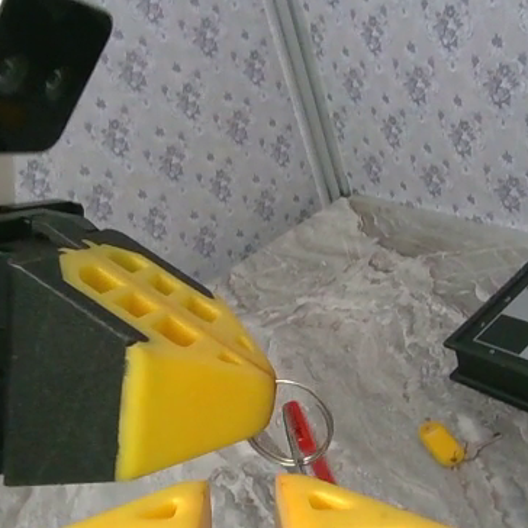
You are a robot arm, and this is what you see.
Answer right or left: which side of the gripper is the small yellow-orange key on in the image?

right

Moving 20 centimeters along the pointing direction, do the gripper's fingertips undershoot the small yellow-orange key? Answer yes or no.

yes

